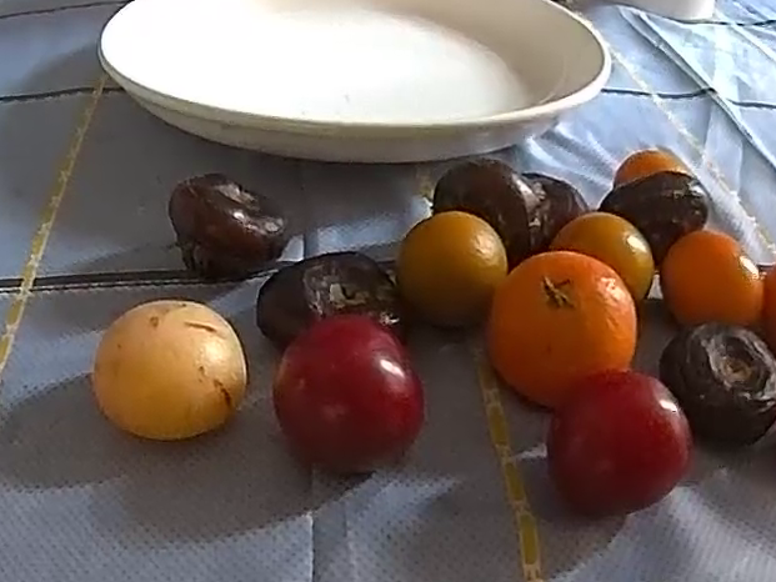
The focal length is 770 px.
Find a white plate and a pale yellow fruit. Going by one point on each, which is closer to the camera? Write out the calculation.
White plate: pixel (301, 59), depth ≈ 39.4 cm
Pale yellow fruit: pixel (170, 375), depth ≈ 20.3 cm
Comparison: 20.3 < 39.4
Closer to the camera: pale yellow fruit
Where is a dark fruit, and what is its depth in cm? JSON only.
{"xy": [725, 380], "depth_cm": 20.9}
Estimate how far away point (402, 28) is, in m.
0.428
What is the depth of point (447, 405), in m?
0.228
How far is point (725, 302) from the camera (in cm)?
22.9
